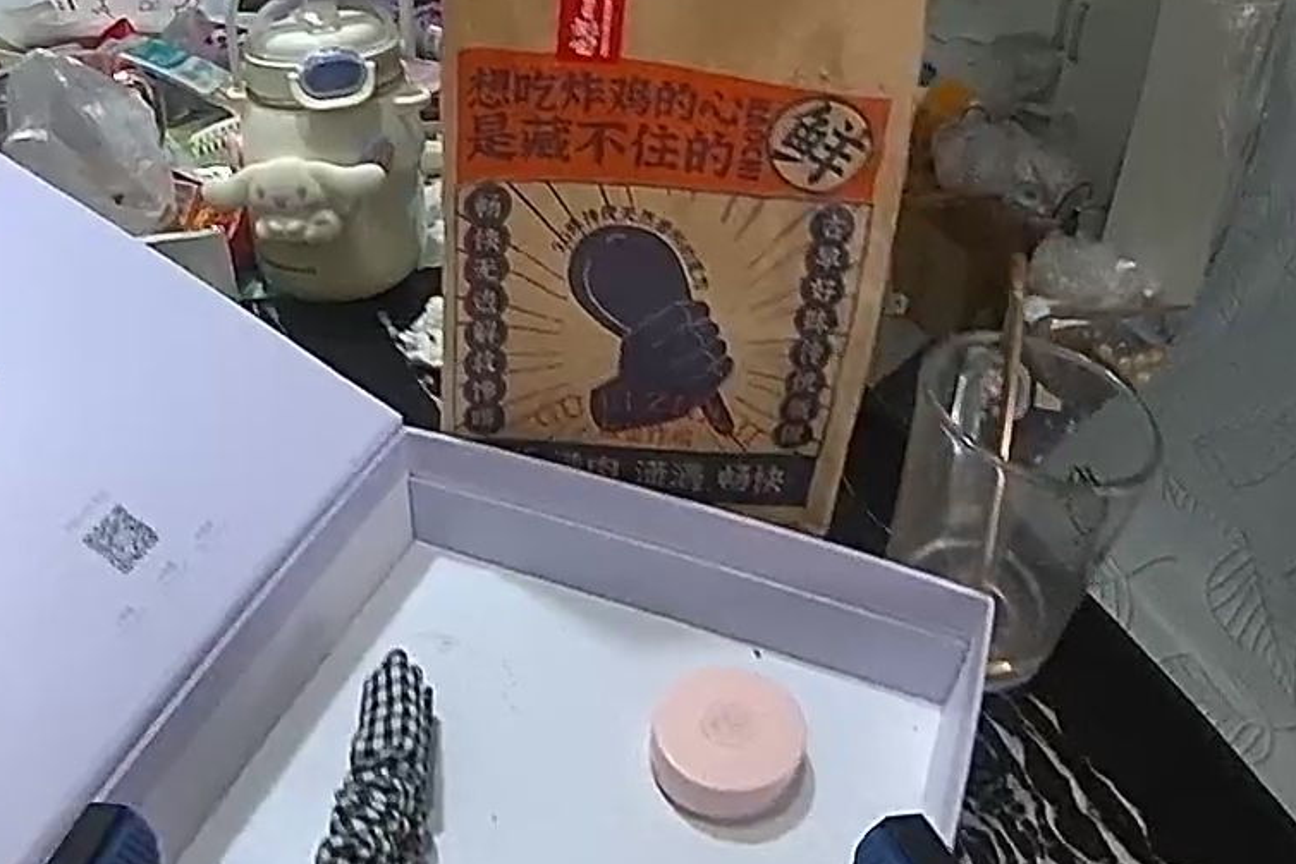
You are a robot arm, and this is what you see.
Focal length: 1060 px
[request] For the cream character kettle located at (x=324, y=90) to reach the printed QR code located at (x=122, y=540), which vertical direction in the image does it need to move?
[reply] Down.
[request] Is the 2 centimeters finger gap too small to fit the round pink compact located at (x=724, y=725)?
[reply] Yes.
[request] Please say whether the printed QR code located at (x=122, y=540) appears left or right of the round pink compact located at (x=724, y=725) in the photo.
[reply] Left.
[request] If the brown paper takeaway bag located at (x=676, y=136) were picked up and set down at the printed QR code located at (x=122, y=540), which way would it have moved across the image: left or right?
[reply] Left.
[request] To get the cream character kettle located at (x=324, y=90) to the round pink compact located at (x=724, y=725), which way does it have to go in the frame: down or up?
[reply] Down.
[request] Horizontally, relative to the round pink compact located at (x=724, y=725), is the cream character kettle located at (x=324, y=90) left or right in the picture?
[reply] Left.
[request] When the cream character kettle located at (x=324, y=90) is moved over to the brown paper takeaway bag located at (x=676, y=136), does it end up farther from the camera or closer to it?
[reply] Closer.
